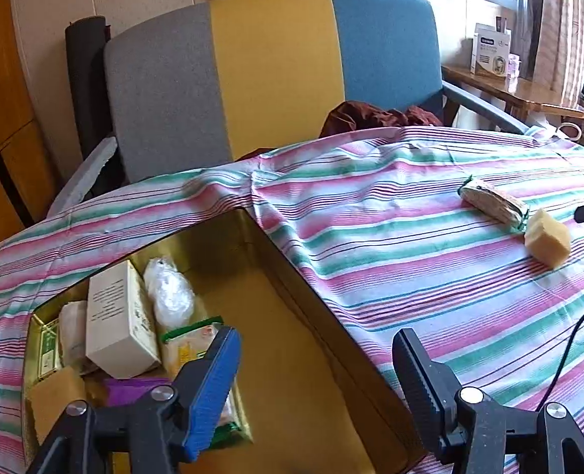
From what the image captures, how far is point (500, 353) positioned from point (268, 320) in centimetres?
20.9

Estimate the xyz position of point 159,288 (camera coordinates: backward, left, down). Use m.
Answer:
(-0.267, 0.124, 0.046)

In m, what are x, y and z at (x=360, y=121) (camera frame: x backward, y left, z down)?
(-0.677, -0.157, -0.271)

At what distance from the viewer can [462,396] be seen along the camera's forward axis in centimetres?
6.5

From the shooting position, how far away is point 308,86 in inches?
34.41

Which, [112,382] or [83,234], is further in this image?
[83,234]

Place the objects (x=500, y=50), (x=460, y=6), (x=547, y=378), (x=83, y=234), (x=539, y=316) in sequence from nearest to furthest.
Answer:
(x=547, y=378)
(x=539, y=316)
(x=83, y=234)
(x=500, y=50)
(x=460, y=6)

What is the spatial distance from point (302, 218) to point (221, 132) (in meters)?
0.651

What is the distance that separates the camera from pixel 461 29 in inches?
41.15

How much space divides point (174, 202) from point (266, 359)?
0.990ft

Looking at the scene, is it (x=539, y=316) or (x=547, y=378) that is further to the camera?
(x=539, y=316)

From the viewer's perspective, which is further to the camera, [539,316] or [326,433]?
[539,316]

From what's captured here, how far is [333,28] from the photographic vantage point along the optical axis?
31.42 inches

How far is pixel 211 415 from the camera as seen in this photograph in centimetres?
7.7

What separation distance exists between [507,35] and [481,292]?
1250 mm

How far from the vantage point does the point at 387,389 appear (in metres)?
0.160

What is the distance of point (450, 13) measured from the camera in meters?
1.002

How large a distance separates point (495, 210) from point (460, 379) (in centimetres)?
24.9

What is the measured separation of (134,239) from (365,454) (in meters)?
0.380

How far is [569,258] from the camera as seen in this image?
0.904ft

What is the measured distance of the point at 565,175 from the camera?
1.400 ft

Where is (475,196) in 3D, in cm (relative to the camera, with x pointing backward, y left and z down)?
(-36.3, -24.5, -5.8)

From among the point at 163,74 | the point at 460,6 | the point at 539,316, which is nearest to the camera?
the point at 539,316
